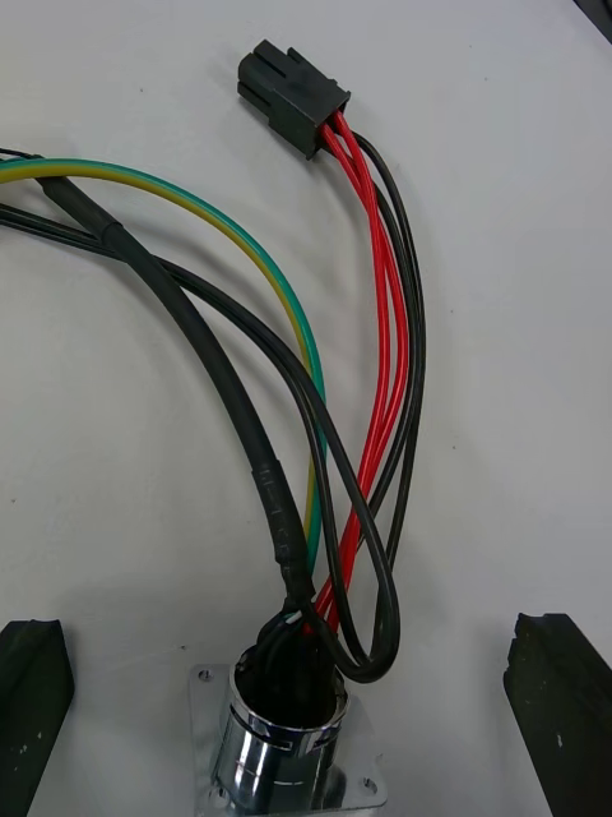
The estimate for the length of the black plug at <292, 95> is 26 millimeters.
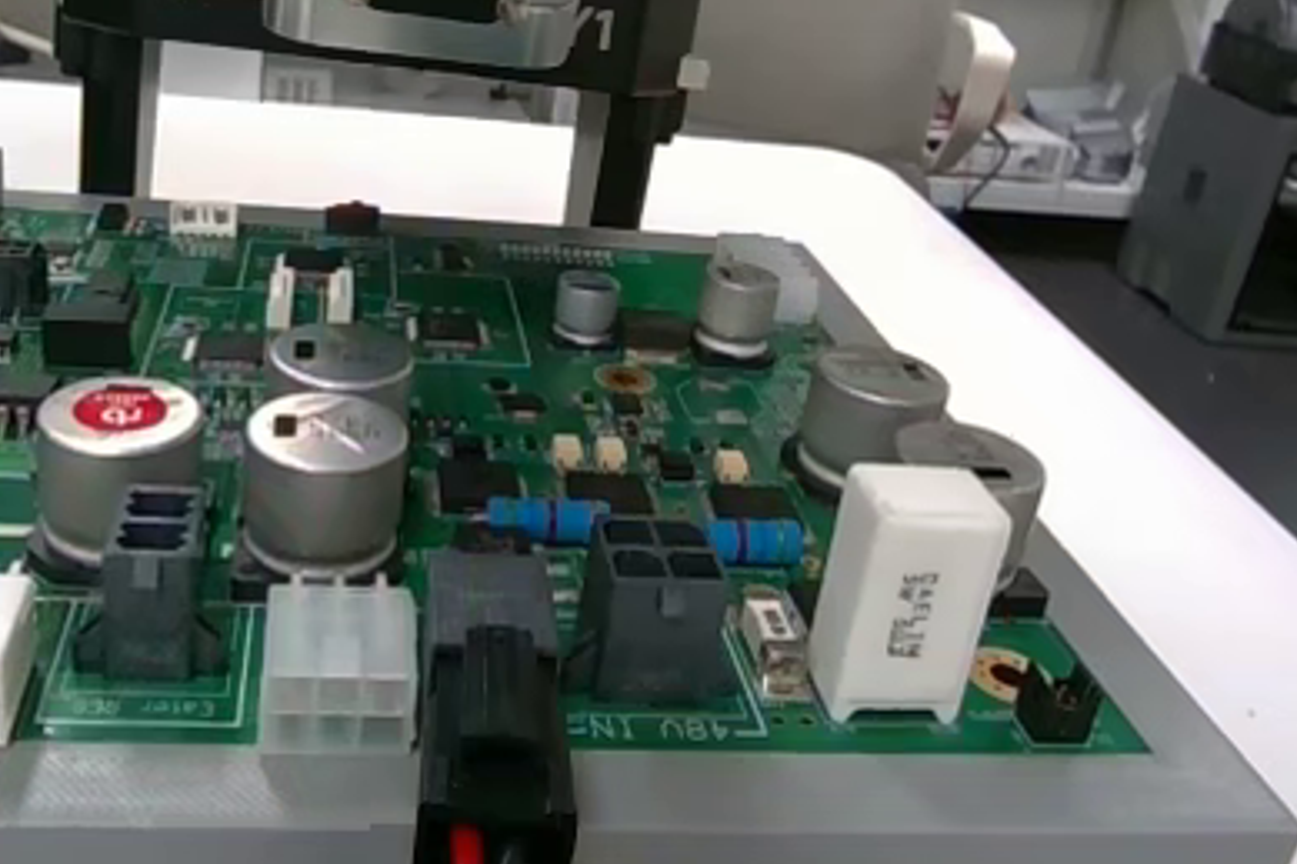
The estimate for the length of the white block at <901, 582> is 26 millimeters.
